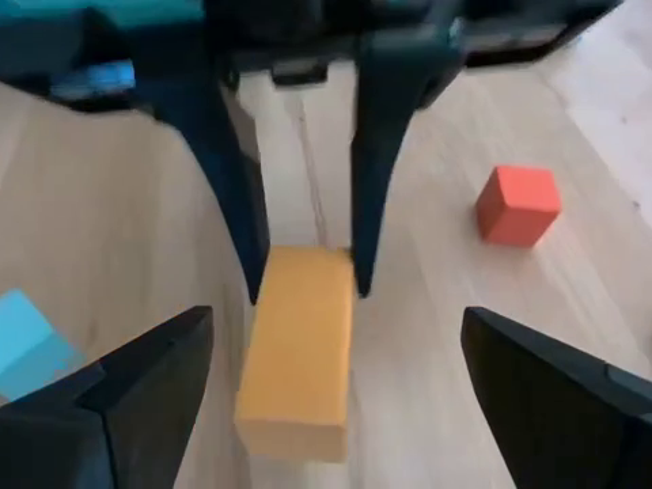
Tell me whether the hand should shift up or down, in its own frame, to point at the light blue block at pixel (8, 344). Down.
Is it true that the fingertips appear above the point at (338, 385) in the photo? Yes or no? Yes.
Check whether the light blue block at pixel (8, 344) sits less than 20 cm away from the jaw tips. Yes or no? Yes.
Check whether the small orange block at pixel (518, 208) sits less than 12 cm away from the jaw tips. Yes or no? No.
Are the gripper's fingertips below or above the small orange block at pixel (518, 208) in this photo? Below.
